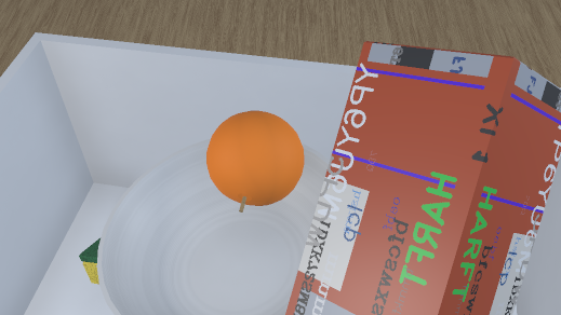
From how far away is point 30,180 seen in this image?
47.3 centimetres

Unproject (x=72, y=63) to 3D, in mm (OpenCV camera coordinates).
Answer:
(-161, -73, 471)

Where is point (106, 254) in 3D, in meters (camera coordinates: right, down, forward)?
(-0.110, 0.061, 0.385)

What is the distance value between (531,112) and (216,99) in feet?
0.897

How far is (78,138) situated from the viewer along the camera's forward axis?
0.538 m

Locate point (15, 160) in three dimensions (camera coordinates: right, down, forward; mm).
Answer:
(-196, 2, 448)

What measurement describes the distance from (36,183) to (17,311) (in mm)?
101

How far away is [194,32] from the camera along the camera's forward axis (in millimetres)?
2260

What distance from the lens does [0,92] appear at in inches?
16.52

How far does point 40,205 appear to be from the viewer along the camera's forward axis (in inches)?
19.36

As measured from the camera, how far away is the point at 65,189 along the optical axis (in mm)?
529

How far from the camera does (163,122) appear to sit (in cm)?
50.0

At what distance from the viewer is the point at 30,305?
494 millimetres

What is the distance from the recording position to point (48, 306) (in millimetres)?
494
